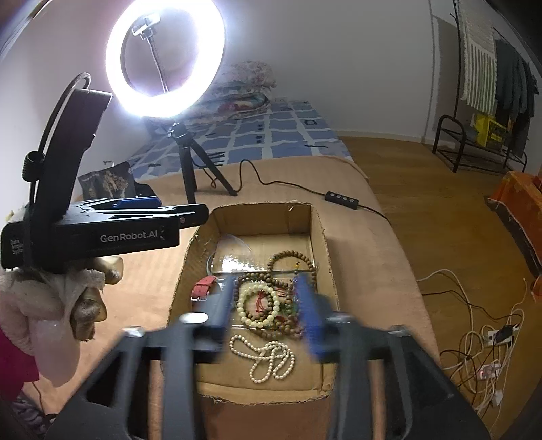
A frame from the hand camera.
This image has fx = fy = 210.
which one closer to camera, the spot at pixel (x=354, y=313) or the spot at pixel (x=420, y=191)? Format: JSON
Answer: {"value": "spot at pixel (x=354, y=313)"}
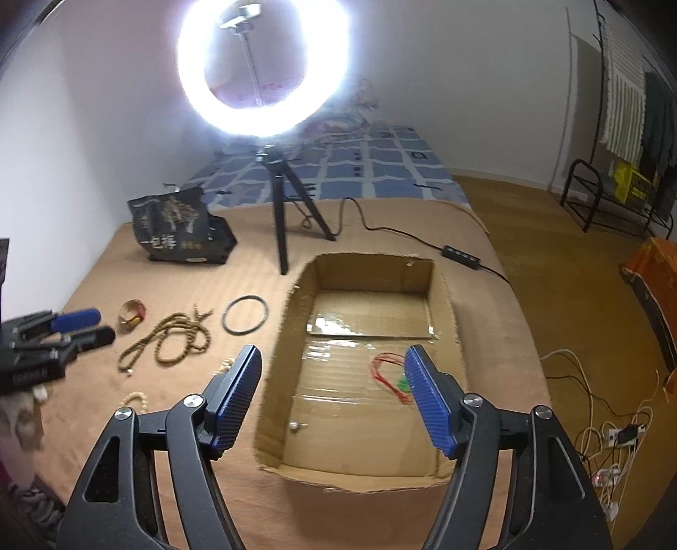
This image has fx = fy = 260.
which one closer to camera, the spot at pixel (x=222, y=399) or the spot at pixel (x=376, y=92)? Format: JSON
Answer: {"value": "spot at pixel (x=222, y=399)"}
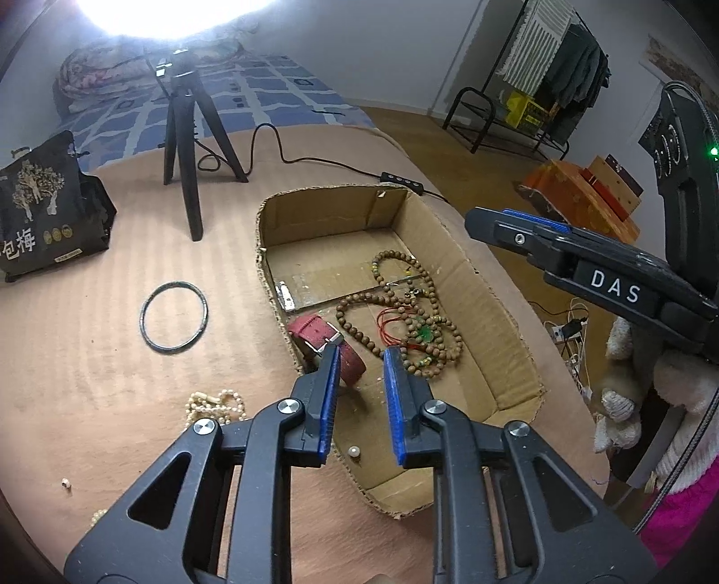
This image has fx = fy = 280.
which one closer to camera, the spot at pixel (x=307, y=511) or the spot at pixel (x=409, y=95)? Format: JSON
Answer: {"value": "spot at pixel (x=307, y=511)"}
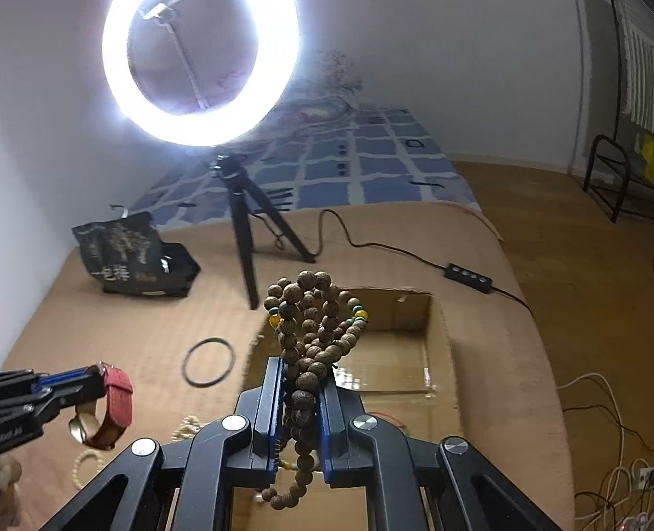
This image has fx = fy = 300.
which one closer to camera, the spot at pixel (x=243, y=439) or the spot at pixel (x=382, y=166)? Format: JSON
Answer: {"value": "spot at pixel (x=243, y=439)"}
